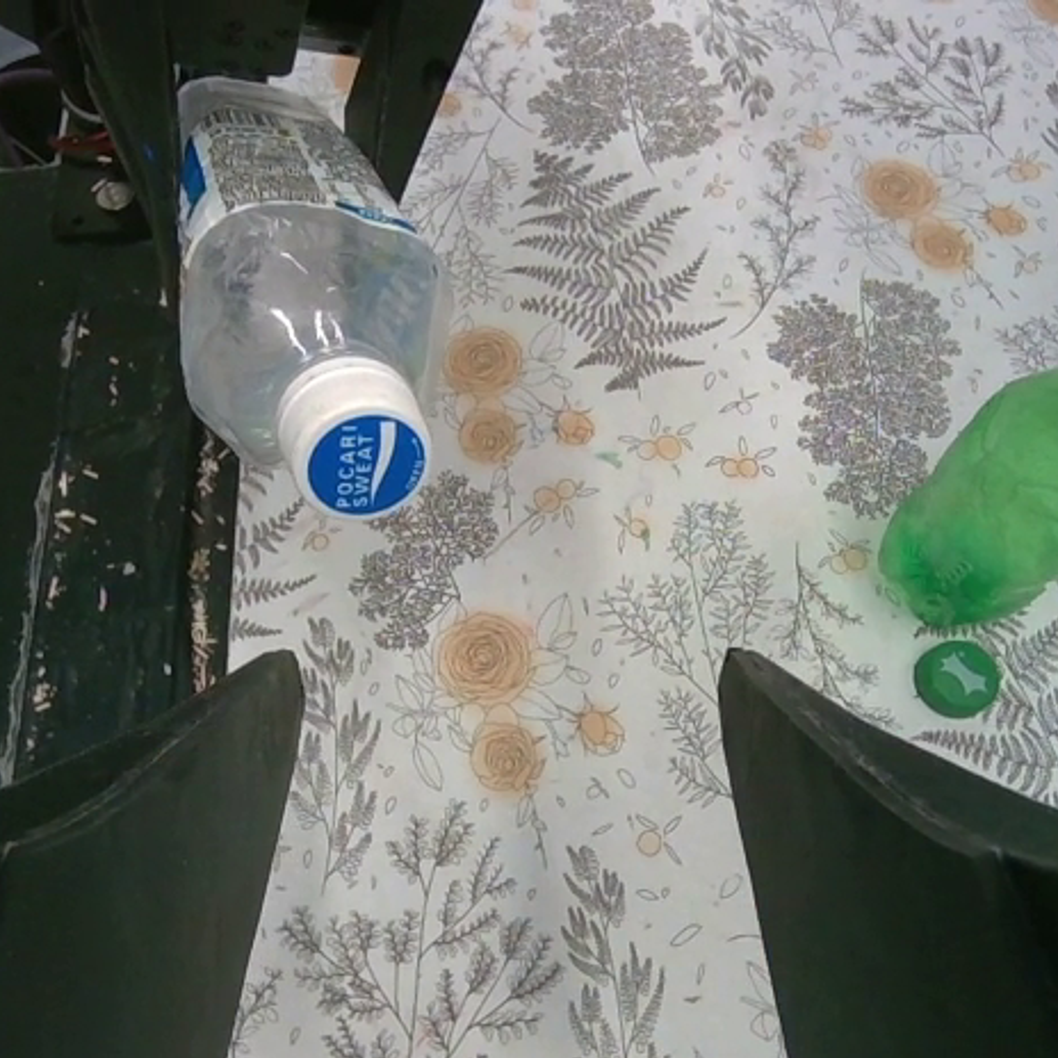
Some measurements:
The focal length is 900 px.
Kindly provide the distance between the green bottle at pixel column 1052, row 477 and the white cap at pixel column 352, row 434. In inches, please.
I get 8.5 in.
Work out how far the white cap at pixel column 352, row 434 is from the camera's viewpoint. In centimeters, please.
The depth is 17.8 cm.
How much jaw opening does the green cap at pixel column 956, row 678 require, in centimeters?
Around 3.1 cm across.
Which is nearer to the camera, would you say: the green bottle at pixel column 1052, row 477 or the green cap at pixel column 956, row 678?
It's the green bottle.
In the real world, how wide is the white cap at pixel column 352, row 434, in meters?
Approximately 0.028 m.
